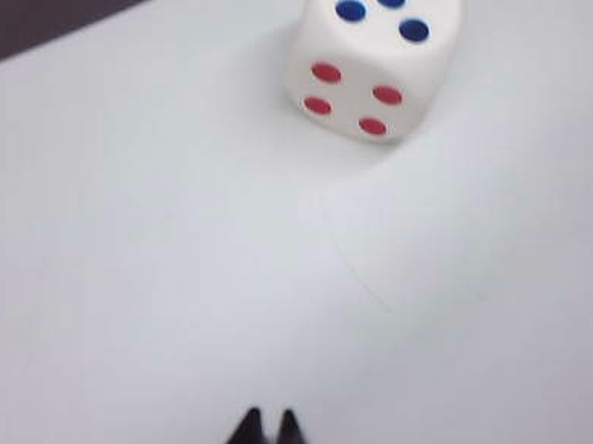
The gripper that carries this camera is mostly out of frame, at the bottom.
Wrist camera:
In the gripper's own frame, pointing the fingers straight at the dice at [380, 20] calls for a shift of 3.0cm to the right and 2.7cm down.
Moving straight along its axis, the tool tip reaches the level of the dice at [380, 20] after 27.3cm.
